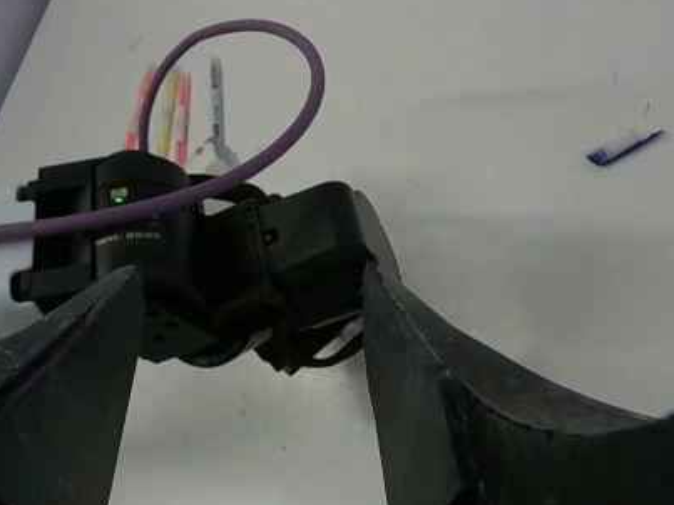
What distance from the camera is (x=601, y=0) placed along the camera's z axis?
534mm

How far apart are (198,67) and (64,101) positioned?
230 millimetres

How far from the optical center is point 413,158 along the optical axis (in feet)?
1.827

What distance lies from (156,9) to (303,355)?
23.00 inches

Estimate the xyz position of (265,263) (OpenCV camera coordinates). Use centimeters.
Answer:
(-3.3, 0.5, 29.3)

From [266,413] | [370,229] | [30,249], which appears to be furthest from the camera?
[266,413]

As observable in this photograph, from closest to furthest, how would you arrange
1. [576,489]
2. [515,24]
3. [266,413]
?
[576,489] → [266,413] → [515,24]

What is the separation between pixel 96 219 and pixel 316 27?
477mm

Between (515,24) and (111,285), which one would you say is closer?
(111,285)

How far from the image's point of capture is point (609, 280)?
17.84 inches

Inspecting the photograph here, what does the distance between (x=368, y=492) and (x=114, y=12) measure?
2.354 feet

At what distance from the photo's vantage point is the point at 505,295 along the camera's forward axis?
479 mm

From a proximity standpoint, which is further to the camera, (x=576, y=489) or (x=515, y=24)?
(x=515, y=24)

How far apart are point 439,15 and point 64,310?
0.560 m

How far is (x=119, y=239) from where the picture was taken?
25.5cm

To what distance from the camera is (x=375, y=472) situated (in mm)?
473

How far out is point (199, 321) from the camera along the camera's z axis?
0.923ft

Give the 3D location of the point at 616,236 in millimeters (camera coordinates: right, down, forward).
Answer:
(187, -12, 462)

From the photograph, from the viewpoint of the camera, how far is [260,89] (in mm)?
673

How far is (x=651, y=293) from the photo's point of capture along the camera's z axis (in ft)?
1.442

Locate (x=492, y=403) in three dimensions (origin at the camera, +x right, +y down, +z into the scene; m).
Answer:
(0.017, 0.017, 0.077)

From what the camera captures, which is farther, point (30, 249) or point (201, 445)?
point (201, 445)

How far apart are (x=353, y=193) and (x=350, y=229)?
23 millimetres
